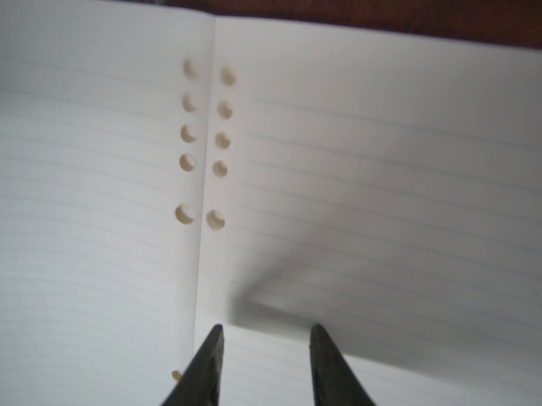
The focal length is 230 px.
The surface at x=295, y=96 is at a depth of 73 millimetres.
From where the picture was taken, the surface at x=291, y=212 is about 85 millimetres away.
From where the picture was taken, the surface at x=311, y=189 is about 81 millimetres away.
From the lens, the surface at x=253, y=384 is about 110 millimetres away.
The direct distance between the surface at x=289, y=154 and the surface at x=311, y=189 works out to 14 millimetres.
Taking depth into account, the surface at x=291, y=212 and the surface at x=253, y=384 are 84 millimetres apart.
